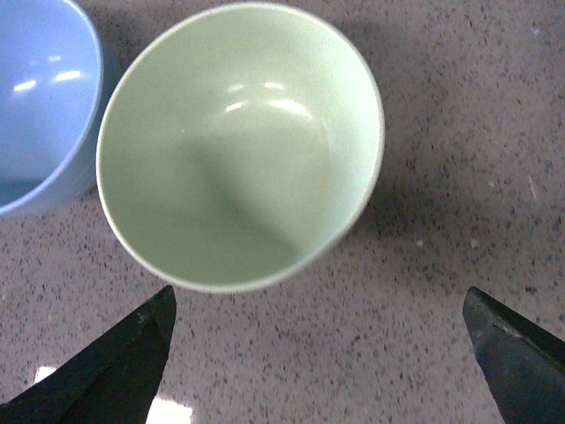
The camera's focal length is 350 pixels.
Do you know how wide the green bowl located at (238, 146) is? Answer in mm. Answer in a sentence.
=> Width-wise, the green bowl located at (238, 146) comes in at 131 mm.
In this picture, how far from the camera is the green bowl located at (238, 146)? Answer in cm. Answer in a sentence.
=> The distance between the lens and the green bowl located at (238, 146) is 21.3 cm.
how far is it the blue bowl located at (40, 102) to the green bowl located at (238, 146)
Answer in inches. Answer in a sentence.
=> Measured in 3D, the distance from the blue bowl located at (40, 102) to the green bowl located at (238, 146) is 6.0 in.
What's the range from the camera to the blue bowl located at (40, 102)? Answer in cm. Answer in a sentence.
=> Along the camera's viewing axis, the blue bowl located at (40, 102) is 24.4 cm out.
